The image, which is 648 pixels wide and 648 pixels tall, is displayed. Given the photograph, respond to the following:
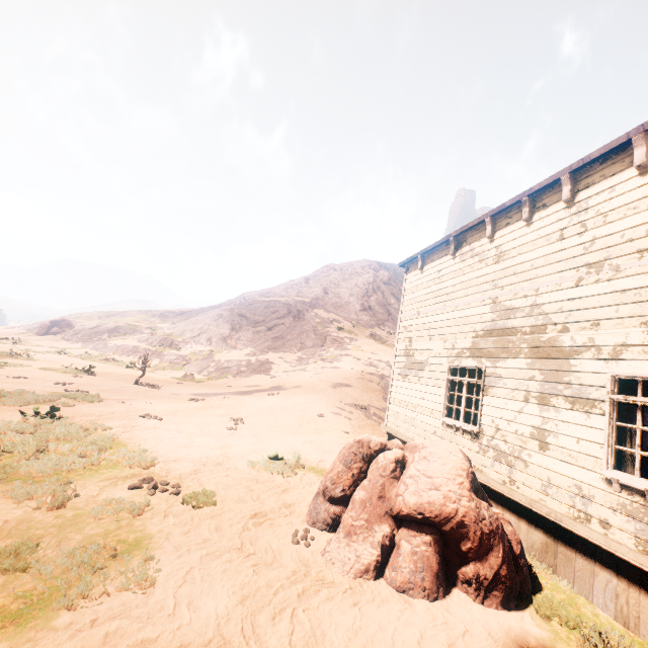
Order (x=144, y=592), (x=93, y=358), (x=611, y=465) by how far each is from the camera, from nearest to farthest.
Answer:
(x=144, y=592)
(x=611, y=465)
(x=93, y=358)

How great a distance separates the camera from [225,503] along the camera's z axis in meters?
5.99

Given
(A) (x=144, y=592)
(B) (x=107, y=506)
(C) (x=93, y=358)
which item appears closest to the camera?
(A) (x=144, y=592)

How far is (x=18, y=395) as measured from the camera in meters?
11.2

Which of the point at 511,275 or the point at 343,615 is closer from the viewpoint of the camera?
the point at 343,615

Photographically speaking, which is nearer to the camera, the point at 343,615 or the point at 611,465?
the point at 343,615

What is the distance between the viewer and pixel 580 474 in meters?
5.09

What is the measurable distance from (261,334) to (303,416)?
75.8 feet

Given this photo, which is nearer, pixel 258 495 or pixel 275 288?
pixel 258 495

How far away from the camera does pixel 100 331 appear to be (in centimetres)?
4231

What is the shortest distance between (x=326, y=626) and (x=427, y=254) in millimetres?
9996

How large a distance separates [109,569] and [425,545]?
4.06 meters

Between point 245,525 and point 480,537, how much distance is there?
3576mm

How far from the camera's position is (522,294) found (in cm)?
684

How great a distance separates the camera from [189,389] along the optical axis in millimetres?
19141

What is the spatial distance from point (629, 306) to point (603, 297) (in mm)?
415

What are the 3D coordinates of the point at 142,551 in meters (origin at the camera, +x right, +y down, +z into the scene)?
(-2.38, 2.98, 4.24)

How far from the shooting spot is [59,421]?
8.48 metres

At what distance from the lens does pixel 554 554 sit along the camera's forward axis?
5.35 meters

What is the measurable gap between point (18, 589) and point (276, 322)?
3480cm

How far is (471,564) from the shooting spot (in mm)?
4461

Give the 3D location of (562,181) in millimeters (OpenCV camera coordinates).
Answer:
(4591, -2739, 6238)

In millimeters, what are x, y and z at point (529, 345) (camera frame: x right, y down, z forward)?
(4079, 433, 6445)
